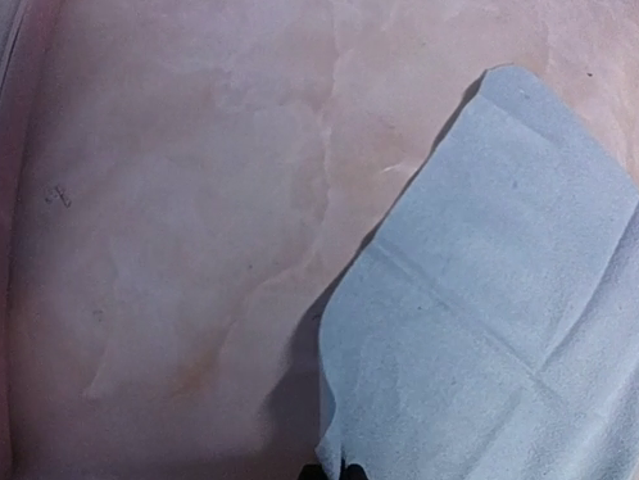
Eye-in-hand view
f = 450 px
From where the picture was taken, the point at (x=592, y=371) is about one hundred two millimetres away.
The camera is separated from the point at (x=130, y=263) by eighty-nine millimetres.
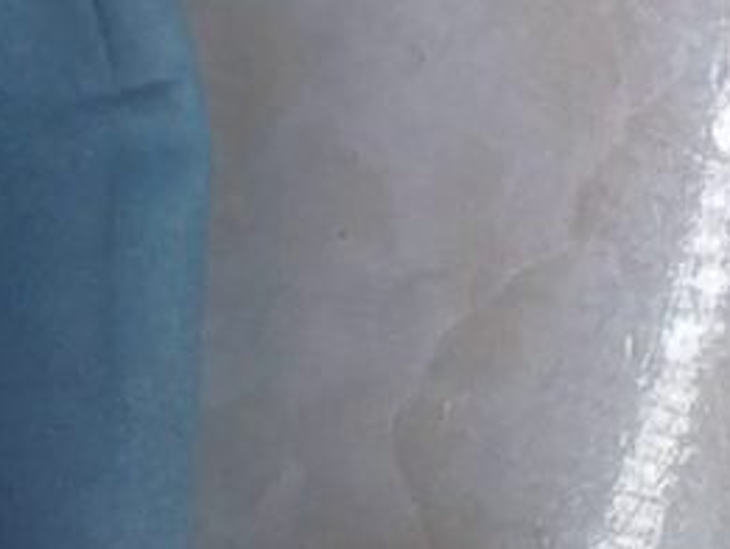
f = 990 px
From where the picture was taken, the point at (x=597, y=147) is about one hundred twelve millimetres away.
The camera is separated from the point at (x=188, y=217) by one hundred nine millimetres.
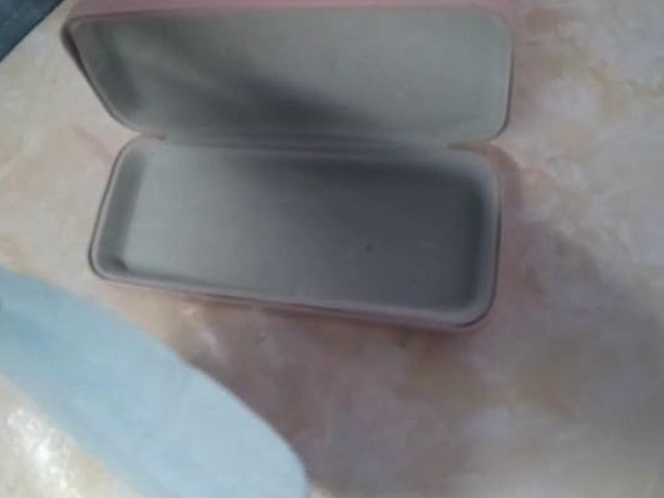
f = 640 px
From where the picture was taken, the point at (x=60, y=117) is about three hundred one millimetres away.
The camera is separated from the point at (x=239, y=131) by two hundred sixty-three millimetres.
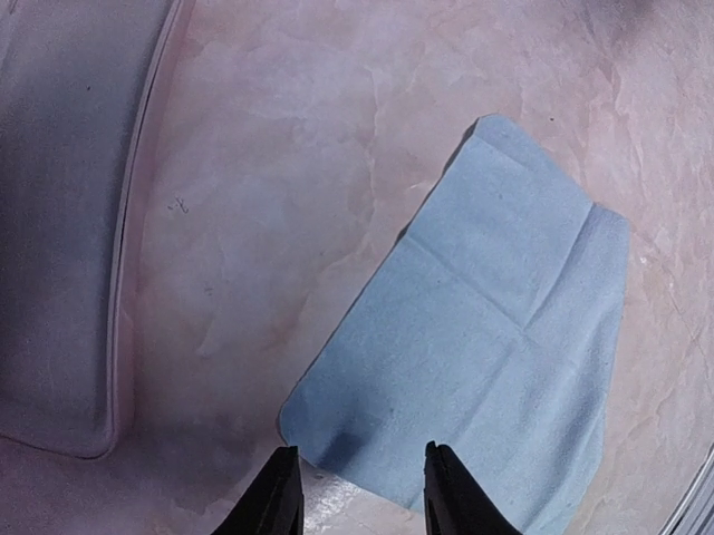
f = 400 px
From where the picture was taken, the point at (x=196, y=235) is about one hundred eight millimetres away.
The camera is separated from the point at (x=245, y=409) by one hundred ten millimetres.
